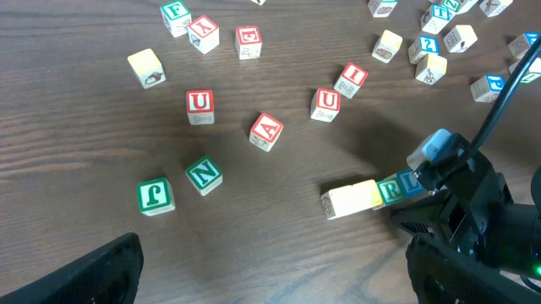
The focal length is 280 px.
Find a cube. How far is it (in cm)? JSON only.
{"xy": [145, 63], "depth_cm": 32.3}
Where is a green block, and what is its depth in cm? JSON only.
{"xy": [204, 172], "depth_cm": 28.9}
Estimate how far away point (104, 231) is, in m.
0.28
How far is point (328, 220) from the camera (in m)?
0.32
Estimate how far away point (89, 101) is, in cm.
32.6
